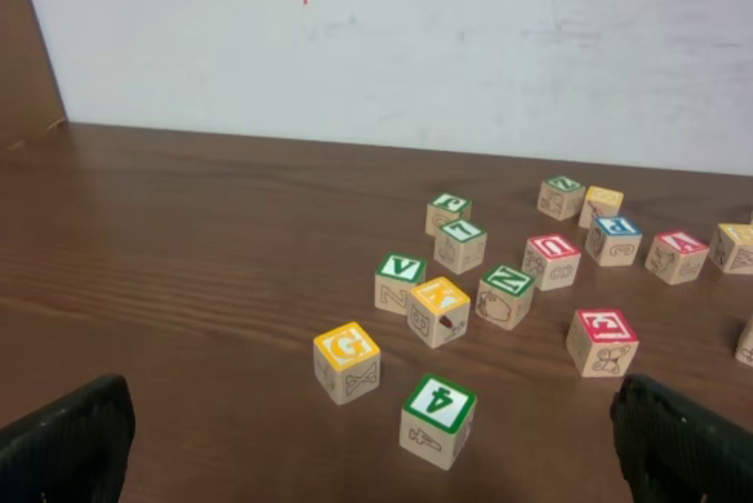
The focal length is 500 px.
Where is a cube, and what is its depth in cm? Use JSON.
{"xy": [438, 408], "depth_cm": 25.6}
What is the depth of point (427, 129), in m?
0.607
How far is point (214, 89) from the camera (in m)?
0.629
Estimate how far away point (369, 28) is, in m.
0.559
